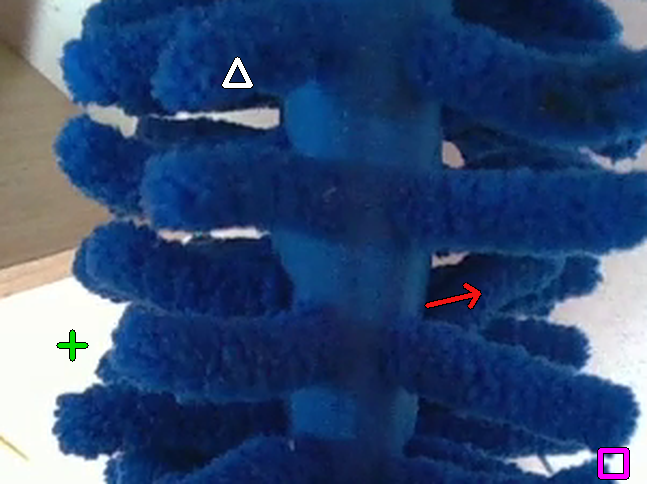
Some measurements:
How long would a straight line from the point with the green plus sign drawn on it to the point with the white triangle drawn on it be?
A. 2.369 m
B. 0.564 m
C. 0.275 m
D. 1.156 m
C

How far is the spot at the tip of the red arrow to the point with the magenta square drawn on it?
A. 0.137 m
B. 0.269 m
A

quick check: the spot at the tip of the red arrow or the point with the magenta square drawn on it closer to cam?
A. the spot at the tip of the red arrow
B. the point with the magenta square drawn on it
A

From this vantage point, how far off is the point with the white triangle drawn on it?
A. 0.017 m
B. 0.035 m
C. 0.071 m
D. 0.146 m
C

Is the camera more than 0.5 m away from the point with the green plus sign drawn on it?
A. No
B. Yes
A

